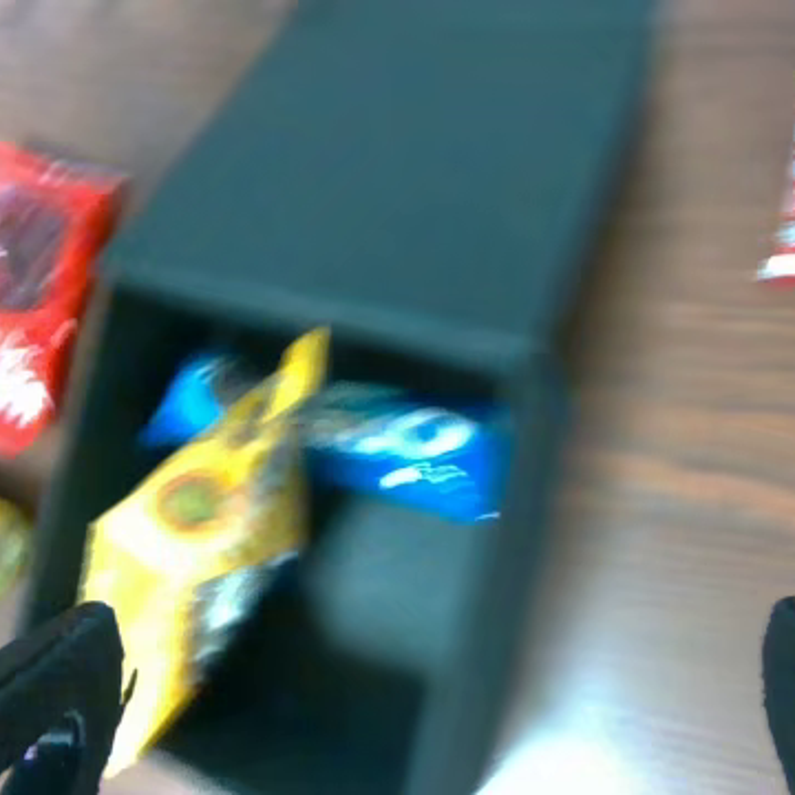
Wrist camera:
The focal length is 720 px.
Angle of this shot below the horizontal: 64°
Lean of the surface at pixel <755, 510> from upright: 90°
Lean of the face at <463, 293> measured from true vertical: 63°
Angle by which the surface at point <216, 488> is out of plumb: 59°
